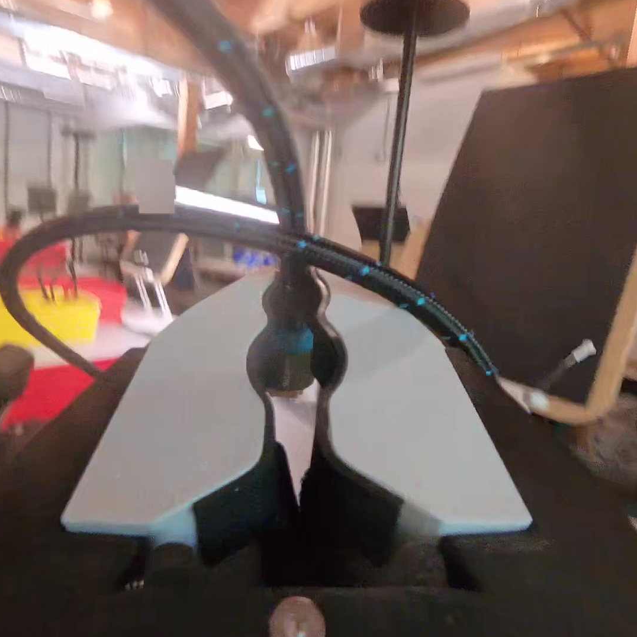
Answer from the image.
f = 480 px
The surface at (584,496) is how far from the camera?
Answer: 0.071 meters
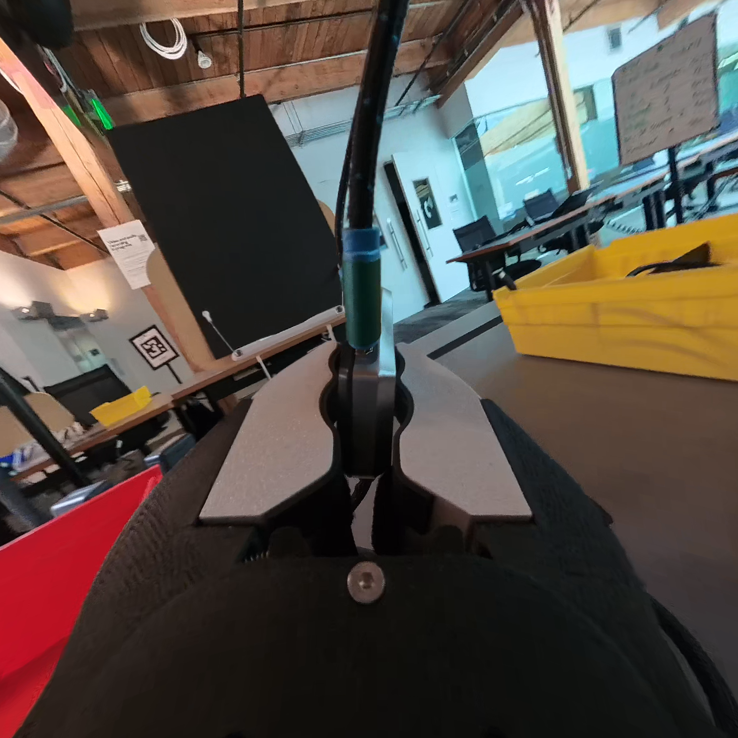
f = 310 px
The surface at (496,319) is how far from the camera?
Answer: 0.696 meters
